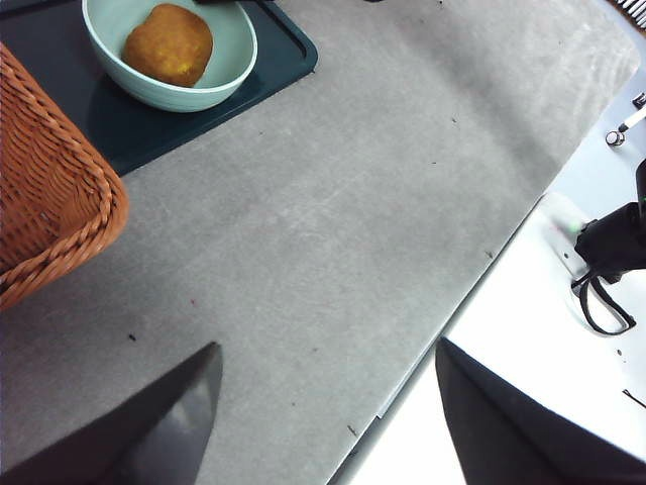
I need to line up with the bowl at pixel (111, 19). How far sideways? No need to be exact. Close to 166 mm left.
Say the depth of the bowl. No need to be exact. Estimated at 347 mm.
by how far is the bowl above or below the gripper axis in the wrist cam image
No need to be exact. Estimate: 107 mm up.
